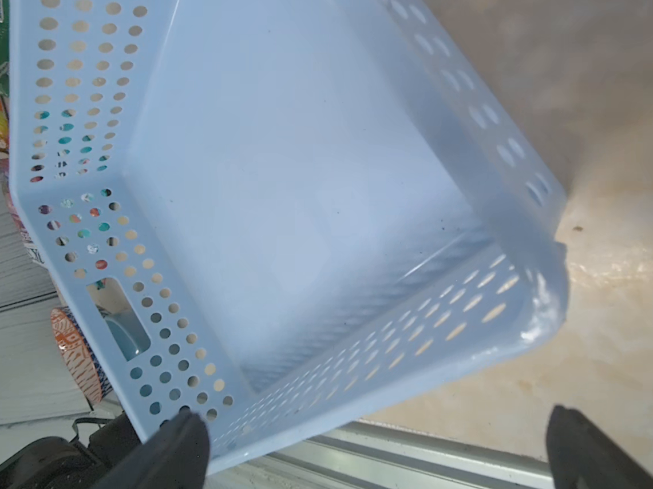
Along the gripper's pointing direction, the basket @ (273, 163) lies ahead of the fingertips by 16.4 cm.
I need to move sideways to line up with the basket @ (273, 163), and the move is 6.8 cm left.
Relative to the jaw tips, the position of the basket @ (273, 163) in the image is higher.
